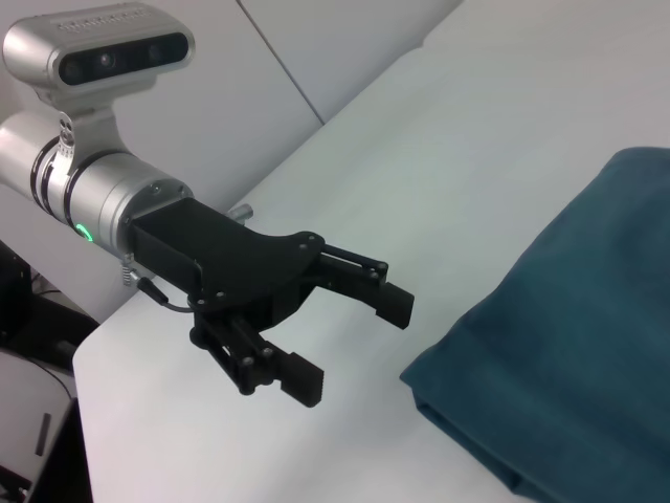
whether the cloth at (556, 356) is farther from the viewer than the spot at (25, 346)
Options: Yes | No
No
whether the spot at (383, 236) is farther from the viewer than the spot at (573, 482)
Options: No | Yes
Yes
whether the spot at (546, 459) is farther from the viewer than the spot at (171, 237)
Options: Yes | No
No
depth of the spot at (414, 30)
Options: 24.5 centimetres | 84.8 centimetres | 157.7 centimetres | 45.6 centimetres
84.8 centimetres
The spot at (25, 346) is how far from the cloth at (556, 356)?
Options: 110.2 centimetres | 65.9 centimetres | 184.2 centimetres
184.2 centimetres
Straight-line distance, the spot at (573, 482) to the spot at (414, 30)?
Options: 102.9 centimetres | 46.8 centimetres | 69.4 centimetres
69.4 centimetres
